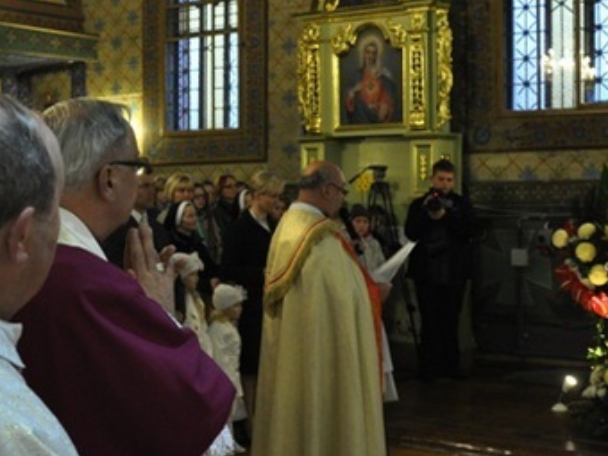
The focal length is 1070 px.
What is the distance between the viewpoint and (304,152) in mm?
11171

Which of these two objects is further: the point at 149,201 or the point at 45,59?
the point at 45,59

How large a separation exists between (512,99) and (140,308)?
28.7 ft

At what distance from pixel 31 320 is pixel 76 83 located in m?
12.2

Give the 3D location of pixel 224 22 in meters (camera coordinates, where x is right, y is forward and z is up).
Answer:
(-0.92, 12.35, 2.38)

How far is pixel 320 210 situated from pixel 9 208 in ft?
12.6

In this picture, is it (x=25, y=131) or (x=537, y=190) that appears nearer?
(x=25, y=131)

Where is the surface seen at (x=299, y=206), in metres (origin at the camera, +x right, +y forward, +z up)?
(-0.02, 5.12, 0.10)

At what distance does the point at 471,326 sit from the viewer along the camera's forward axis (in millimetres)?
10349

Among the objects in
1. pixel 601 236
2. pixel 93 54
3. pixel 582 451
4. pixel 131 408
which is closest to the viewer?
pixel 131 408

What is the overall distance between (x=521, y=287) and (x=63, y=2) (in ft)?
22.6

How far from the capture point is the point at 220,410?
1949 mm

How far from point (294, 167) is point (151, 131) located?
2.18 metres

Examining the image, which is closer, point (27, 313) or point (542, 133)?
point (27, 313)

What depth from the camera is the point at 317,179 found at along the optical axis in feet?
16.6

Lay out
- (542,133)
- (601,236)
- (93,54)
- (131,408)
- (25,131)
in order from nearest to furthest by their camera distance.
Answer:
(25,131) < (131,408) < (601,236) < (542,133) < (93,54)

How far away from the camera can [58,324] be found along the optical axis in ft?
6.23

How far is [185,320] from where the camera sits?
4042 mm

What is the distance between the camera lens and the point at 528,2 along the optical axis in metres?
10.2

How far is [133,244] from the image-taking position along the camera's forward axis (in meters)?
2.23

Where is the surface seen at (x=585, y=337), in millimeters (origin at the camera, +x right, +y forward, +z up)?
(2440, 9648, -949)

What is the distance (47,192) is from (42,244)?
7 centimetres

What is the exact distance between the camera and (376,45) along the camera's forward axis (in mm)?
10661
